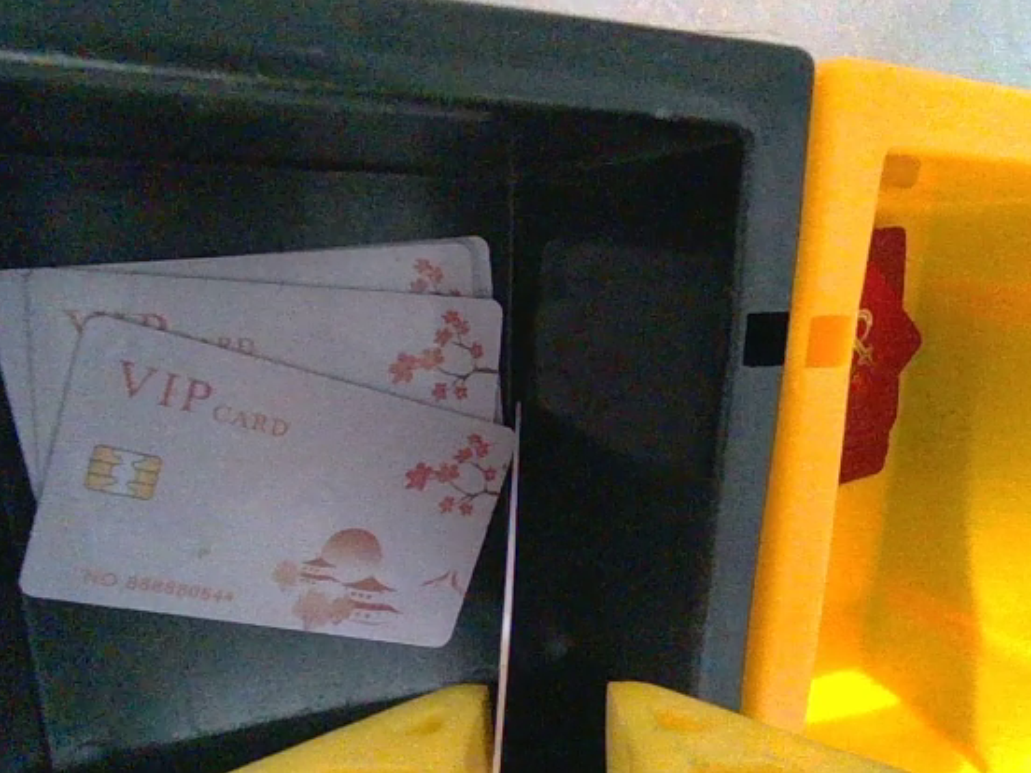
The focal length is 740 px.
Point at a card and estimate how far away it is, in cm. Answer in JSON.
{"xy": [226, 486], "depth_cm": 14.3}
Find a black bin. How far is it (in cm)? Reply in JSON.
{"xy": [621, 161], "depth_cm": 11.3}
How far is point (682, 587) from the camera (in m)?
0.11
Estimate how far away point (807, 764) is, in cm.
6.9
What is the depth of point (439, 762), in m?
0.07
